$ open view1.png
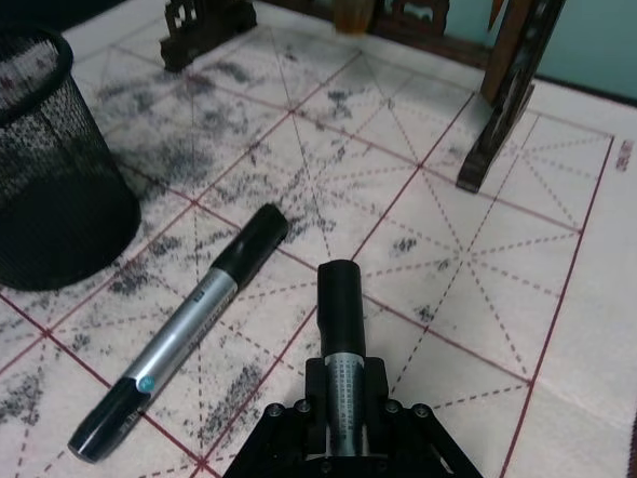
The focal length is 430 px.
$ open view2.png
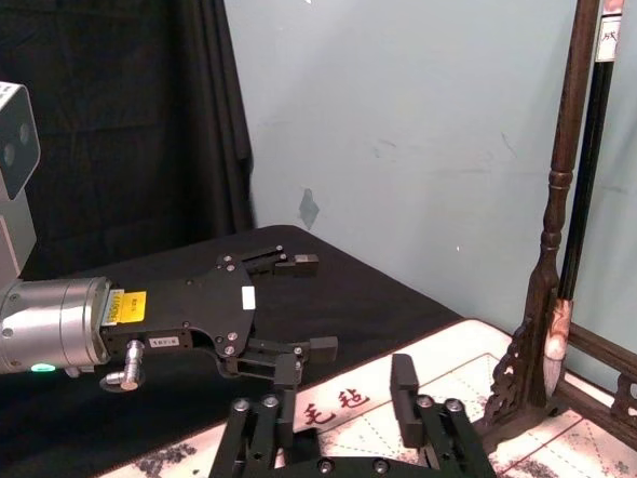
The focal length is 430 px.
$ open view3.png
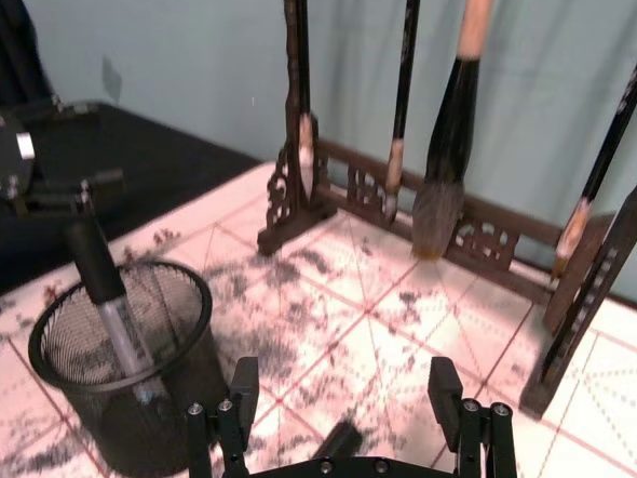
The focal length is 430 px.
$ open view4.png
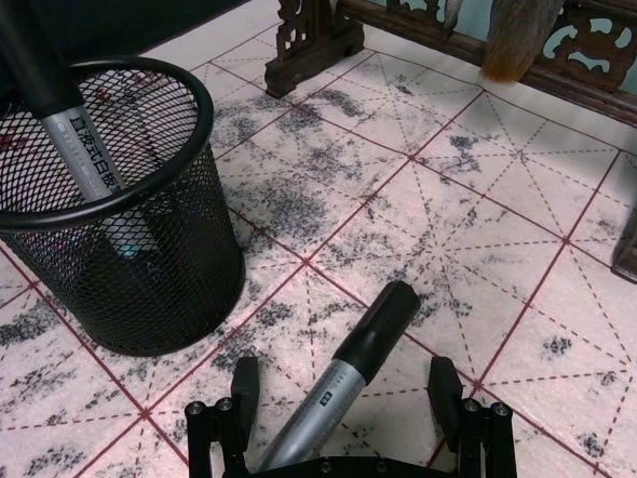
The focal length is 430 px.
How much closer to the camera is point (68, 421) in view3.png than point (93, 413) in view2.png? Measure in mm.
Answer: 82 mm
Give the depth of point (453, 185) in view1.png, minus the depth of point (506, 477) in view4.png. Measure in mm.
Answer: 145 mm
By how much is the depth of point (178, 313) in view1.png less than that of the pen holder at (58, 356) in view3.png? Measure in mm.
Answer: 31 mm
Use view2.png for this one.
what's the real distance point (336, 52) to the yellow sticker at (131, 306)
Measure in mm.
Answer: 431 mm
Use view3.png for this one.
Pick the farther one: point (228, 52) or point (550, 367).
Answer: point (228, 52)
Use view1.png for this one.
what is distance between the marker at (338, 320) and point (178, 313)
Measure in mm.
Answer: 78 mm
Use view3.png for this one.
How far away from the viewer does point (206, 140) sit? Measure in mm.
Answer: 600 mm
